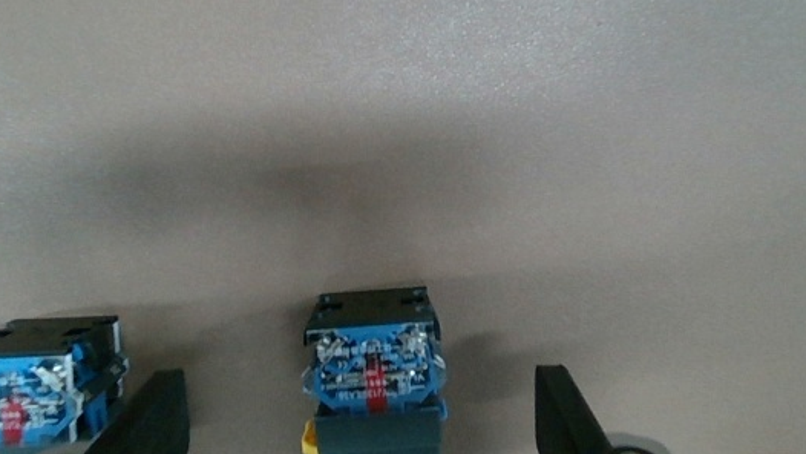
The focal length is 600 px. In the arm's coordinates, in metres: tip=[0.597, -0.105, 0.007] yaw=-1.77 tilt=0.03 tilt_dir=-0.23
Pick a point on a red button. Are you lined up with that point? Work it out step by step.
Red button: pixel (370, 367)
Going straight down, the gripper lands at: (361, 377)
Gap right in the image ≈ 0.003 m
Gap up in the image ≈ 0.007 m
Image right, in the arm's axes = (cos(yaw), sin(yaw)) = (cos(-1.77), sin(-1.77)) = (-0.198, -0.980)
Image up, in the arm's axes = (-sin(yaw), cos(yaw)) = (0.980, -0.198)
Move = gap right × image right + gap up × image up = 0.003 × (-0.198, -0.980) + 0.007 × (0.980, -0.198) = (0.006, -0.004) m
New position = tip + move = (0.597, -0.105) + (0.006, -0.004) = (0.603, -0.109) m
Length of the move = √(0.006² + (-0.004)²) = 0.007 m
Lined up (within 0.02 m)? 0.007 < 0.02, so yes
